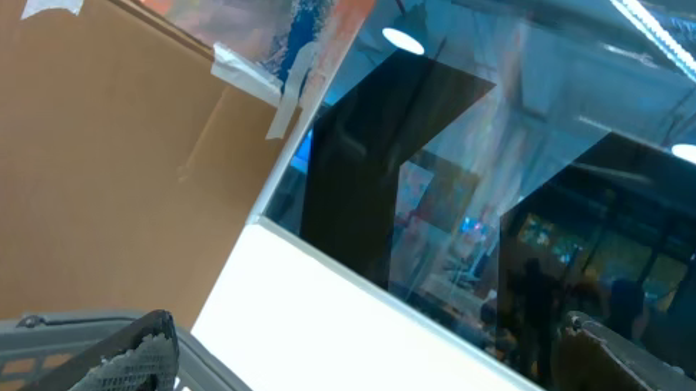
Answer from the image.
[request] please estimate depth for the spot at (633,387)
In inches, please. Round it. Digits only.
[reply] 3
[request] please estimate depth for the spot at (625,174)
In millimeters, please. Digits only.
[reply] 723
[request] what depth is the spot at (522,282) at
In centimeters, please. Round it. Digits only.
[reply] 77
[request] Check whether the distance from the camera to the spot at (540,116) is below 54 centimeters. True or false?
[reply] False
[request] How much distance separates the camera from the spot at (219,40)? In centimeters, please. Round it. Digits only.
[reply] 65
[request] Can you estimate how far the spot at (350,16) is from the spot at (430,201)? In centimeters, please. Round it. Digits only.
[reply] 39
